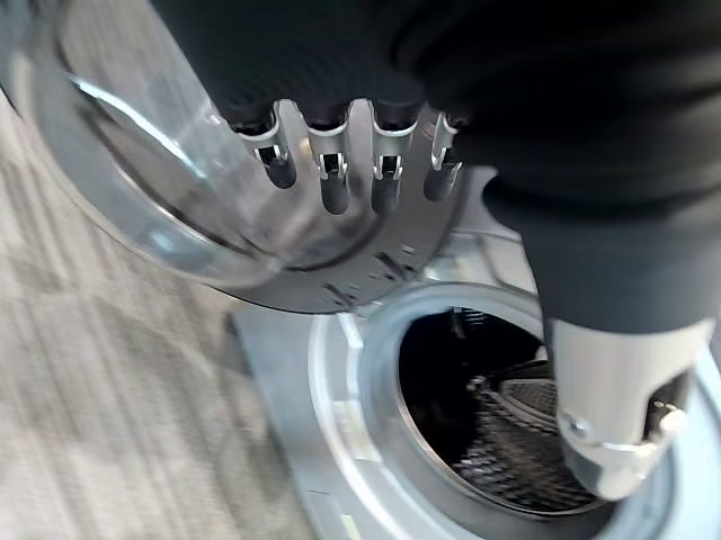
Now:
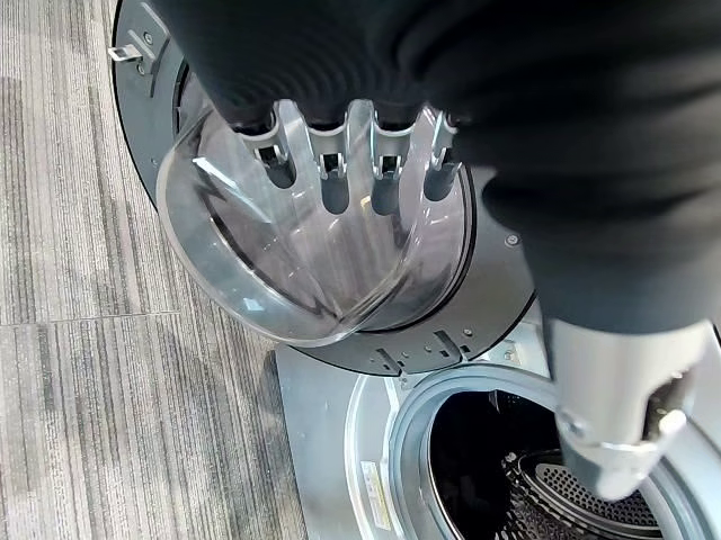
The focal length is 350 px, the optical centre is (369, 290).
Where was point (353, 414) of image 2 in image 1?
[317, 358]
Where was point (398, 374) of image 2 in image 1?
[350, 307]
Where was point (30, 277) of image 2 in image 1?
out of view
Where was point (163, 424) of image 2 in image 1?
[124, 399]
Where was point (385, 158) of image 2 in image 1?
on the gripper
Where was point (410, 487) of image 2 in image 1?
[383, 418]
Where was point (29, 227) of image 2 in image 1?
out of view
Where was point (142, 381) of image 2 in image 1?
[89, 359]
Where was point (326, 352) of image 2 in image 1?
[275, 298]
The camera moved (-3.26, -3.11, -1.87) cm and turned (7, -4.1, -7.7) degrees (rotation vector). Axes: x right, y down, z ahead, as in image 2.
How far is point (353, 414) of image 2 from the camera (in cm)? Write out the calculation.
Same point in image 1: (317, 358)
Lens distortion: small
Without the rotation = (317, 358) rotated by (-7, 4.1, 7.7) degrees = (329, 397)
Parallax in x = 329 − 353 = -24 px
Pixels from centre = 329 − 369 = -40 px
Depth = (focal length × move right − pixels from centre × move ahead) ÷ parallax = (350 × (-3.26) − (-40) × (-1.87)) ÷ (-24) = (-1141 − 74.8) ÷ (-24) = -1215.8 ÷ (-24) = 50.7 cm
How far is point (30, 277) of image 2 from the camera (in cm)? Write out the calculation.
Same point in image 1: out of view, so can't triangulate
Depth ≈ 49.0 cm
